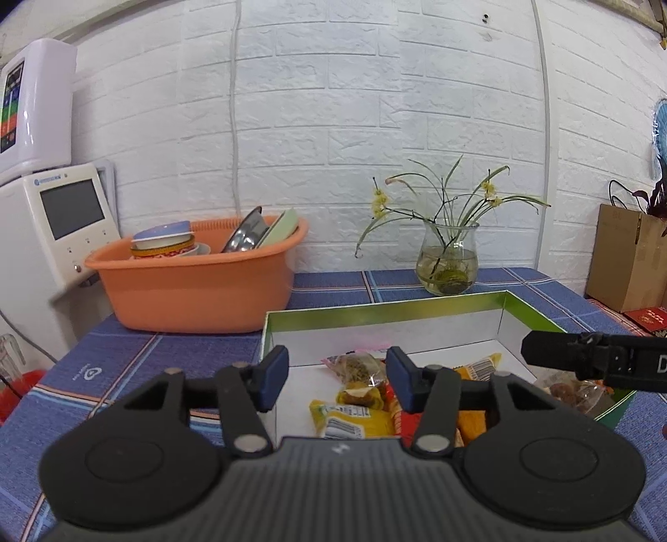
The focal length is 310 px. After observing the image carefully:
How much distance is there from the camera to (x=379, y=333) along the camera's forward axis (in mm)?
328

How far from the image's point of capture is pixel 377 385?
24.1 cm

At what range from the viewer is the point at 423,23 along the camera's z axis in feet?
1.497

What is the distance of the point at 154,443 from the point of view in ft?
0.169

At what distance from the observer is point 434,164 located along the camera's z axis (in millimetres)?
566

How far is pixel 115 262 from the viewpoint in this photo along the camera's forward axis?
31.3cm

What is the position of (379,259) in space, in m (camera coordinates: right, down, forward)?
(0.073, -0.035, 0.628)

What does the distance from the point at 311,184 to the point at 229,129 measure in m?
0.196

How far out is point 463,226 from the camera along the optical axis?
0.478m

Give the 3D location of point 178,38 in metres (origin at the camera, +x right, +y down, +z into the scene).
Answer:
(-0.343, -0.496, 0.432)

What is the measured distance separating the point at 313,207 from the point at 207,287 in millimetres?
301

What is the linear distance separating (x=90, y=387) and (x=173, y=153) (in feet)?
1.533

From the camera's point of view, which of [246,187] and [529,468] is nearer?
[529,468]

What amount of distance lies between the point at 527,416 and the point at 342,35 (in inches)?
25.38

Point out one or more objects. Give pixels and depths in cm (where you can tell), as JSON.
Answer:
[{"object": "orange basin", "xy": [196, 284], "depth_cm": 33.9}, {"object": "shallow box", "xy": [388, 307], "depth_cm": 31.9}, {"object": "yellow packet", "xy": [354, 421], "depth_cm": 19.5}, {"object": "glass vase", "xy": [448, 263]}, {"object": "cardboard box", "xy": [625, 267]}]

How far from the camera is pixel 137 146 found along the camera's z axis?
1.671ft

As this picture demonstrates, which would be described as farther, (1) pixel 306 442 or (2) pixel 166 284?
(2) pixel 166 284

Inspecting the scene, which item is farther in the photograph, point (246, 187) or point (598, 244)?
point (598, 244)
